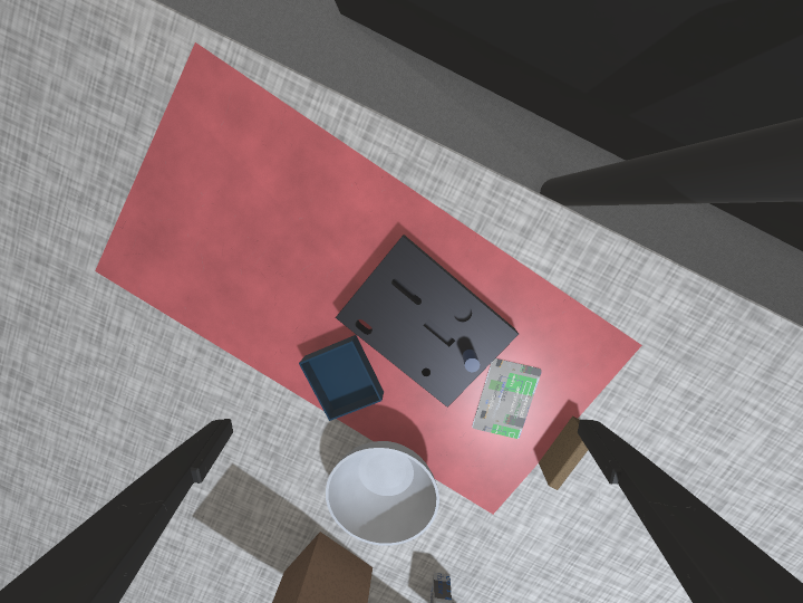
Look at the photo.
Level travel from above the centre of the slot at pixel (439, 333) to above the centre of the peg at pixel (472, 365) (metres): 0.04
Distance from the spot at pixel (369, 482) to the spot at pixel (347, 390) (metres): 0.12
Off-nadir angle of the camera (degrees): 14
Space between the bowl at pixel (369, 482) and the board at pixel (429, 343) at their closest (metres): 0.06
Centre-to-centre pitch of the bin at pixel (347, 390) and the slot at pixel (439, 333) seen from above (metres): 0.12
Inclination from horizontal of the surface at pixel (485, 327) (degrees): 0
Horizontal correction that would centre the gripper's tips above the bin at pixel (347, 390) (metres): 0.14
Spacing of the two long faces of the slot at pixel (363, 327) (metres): 0.01
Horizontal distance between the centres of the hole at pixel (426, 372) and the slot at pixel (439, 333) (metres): 0.04
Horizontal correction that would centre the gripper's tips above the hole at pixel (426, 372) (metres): 0.10
